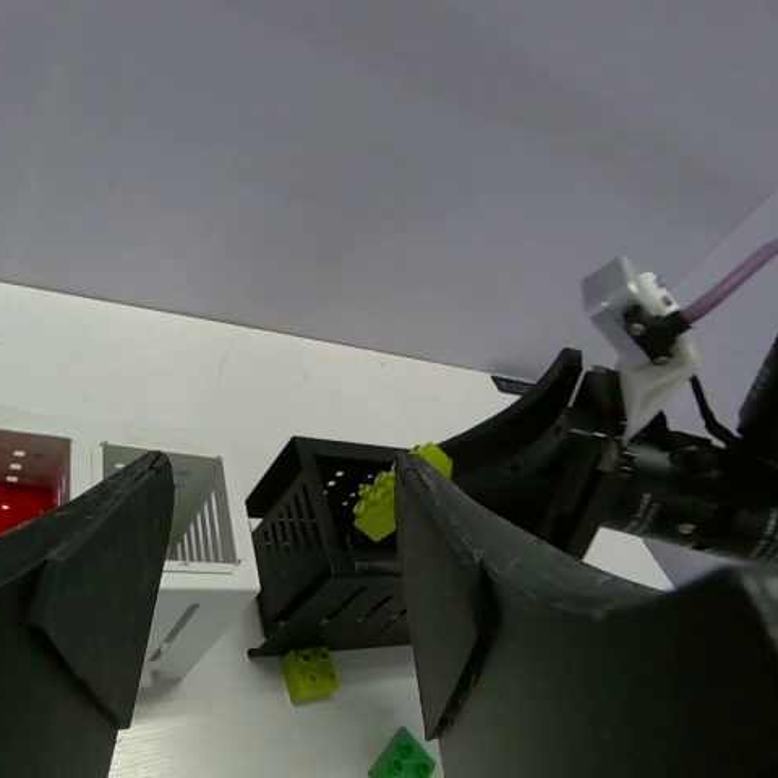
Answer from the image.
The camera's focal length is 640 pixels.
Question: The green lego seen at (310, 676) and the black container seen at (333, 582): which one is farther from the gripper's fingertips?
A) the green lego
B) the black container
Answer: A)

Question: is the white container seen at (209, 582) on the left or right of the robot's hand in this shot?
A) left
B) right
Answer: A)

Question: would the gripper's fingertips end up beyond the white container seen at (209, 582) after going 88 mm forward?
A) No
B) Yes
Answer: B)

